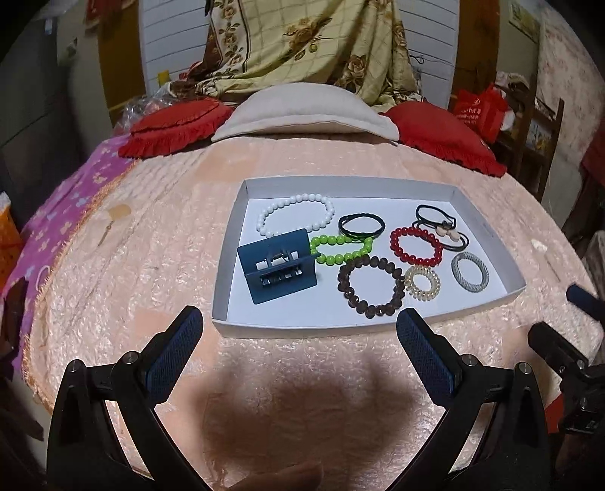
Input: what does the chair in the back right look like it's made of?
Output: it looks like it's made of dark wood.
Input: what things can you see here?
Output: there's a white tray holding bead bracelets, hair ties and a blue hair claw clip, on a bed with pillows, with a black gripper in front.
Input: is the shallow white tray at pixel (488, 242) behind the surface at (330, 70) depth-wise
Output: no
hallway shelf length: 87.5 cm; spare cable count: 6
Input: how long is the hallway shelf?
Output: 87.5 cm
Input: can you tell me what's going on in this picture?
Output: a black two-fingered gripper is held in front of a shallow white tray of bracelets and hair accessories sitting on a peach-covered bed.
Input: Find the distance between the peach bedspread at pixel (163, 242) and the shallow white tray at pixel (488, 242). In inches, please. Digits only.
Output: 16.9
